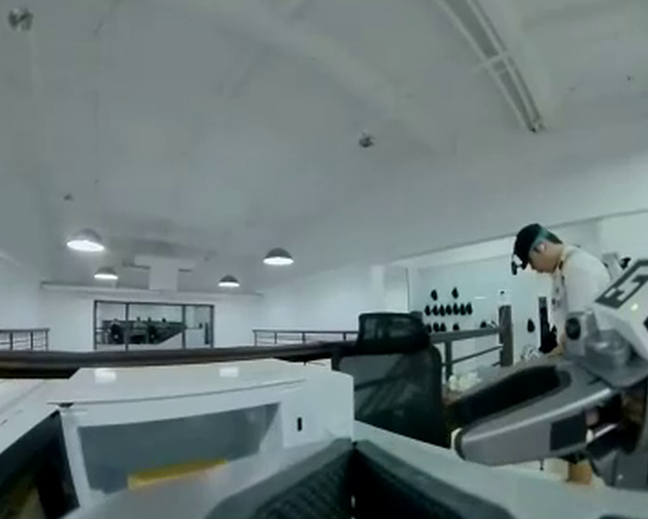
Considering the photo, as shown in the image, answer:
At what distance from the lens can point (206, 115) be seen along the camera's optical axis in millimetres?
3150

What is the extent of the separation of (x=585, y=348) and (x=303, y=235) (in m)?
5.888

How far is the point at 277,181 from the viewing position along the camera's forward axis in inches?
182.11

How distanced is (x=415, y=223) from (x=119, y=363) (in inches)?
160.65

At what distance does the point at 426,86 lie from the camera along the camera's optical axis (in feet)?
8.909

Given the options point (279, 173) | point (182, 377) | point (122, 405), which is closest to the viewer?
point (122, 405)

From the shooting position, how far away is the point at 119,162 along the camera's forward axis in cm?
355.4

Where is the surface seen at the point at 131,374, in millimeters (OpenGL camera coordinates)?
(-345, -188, -413)

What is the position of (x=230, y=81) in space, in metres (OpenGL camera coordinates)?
(-1.013, 1.906, -2.706)

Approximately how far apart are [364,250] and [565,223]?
309.6 centimetres

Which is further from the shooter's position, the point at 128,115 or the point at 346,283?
the point at 346,283

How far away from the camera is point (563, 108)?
239.7 cm

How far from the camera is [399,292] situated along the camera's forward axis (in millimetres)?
4914

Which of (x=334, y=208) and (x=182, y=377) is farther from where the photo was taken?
(x=334, y=208)

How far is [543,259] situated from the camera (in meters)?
1.237

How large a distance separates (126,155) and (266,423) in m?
4.439

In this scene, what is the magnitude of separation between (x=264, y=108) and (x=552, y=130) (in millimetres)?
3520

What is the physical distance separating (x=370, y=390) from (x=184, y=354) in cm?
67.6

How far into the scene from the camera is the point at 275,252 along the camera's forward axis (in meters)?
5.064

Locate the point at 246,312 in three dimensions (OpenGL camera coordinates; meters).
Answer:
(-1.665, -1.097, -5.736)

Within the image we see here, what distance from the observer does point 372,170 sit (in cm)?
443.5

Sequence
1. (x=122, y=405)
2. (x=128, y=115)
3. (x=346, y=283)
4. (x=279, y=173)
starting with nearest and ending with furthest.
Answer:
(x=122, y=405), (x=128, y=115), (x=279, y=173), (x=346, y=283)

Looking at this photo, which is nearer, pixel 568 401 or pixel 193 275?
pixel 568 401
